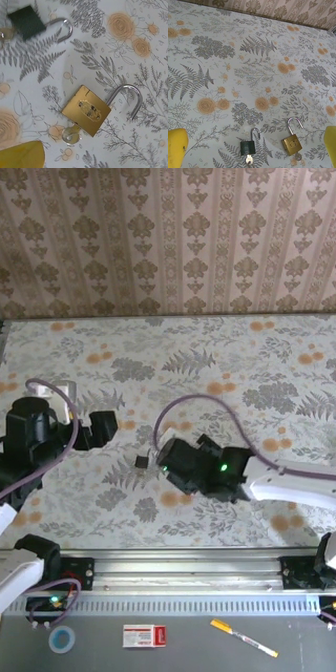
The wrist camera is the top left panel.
the dark padlock at pixel (27, 21) left/right from fingers (mm; use signs: + is right):
-84
the brass padlock at pixel (86, 109) along-axis distance ahead of gripper (mm):
90
the brass padlock at pixel (86, 109) sideways correction (mm; count right as positive):
-21
